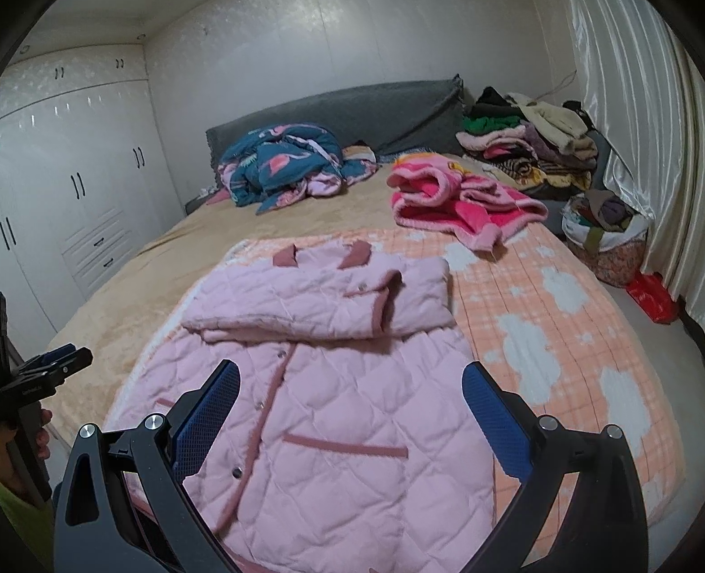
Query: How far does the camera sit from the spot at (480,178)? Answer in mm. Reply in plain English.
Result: The spot at (480,178) is at a depth of 787 mm.
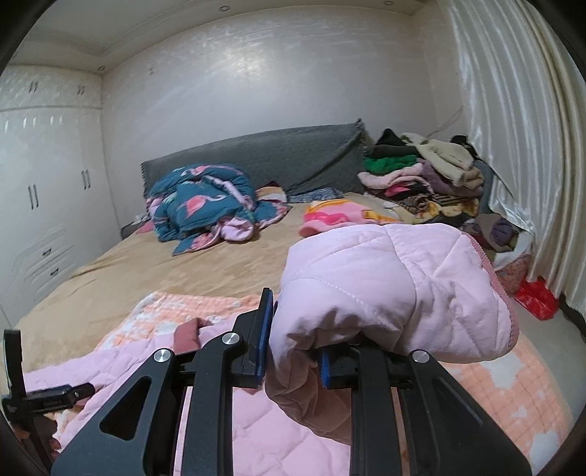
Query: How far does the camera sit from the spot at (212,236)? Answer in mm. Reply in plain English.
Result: The spot at (212,236) is at a depth of 1060 mm.
